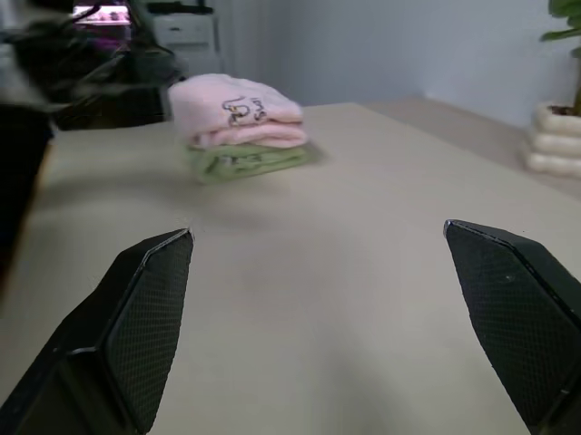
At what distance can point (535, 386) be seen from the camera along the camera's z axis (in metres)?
0.07

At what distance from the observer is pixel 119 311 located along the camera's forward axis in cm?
6.0

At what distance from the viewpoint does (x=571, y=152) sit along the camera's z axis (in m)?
0.48

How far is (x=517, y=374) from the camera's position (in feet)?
0.23

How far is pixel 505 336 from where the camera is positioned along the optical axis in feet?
0.24

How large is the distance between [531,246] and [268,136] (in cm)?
43.1

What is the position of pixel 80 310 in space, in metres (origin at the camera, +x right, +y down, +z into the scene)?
(-0.035, 0.016, 0.061)

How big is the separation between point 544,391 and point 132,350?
0.240 ft

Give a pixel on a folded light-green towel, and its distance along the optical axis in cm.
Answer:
(243, 160), 46.8 cm

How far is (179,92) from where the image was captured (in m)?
0.47

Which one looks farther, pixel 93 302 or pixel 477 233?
pixel 477 233

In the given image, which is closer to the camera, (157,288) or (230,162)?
(157,288)

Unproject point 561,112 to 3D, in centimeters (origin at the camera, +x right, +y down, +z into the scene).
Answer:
(39.1, -14.8, 50.2)

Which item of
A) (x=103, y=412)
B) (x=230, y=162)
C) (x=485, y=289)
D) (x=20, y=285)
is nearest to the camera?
(x=103, y=412)

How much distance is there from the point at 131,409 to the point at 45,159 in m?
0.57

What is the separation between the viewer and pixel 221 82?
1.587 ft

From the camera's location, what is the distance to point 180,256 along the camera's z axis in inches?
3.50

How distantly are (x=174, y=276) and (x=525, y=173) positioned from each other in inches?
22.28
